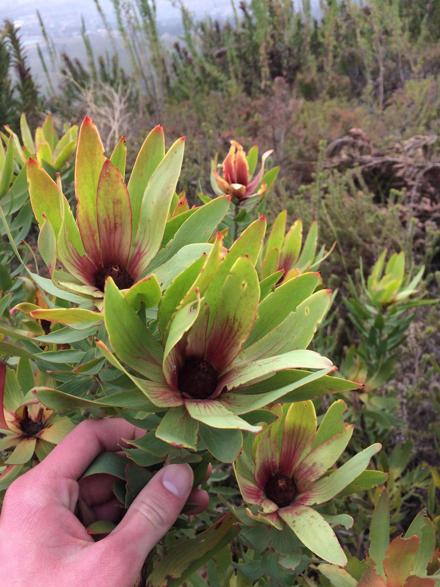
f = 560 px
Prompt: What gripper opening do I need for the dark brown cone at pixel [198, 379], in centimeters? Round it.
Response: 2 centimeters

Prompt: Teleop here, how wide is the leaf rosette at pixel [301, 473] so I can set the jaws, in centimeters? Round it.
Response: 9 centimeters

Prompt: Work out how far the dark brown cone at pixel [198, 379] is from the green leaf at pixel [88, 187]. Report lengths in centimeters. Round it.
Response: 11 centimeters

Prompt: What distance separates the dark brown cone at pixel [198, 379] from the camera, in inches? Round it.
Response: 11 inches

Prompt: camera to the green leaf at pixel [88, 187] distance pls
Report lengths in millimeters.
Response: 290 millimeters

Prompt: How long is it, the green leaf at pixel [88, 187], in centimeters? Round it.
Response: 8 centimeters

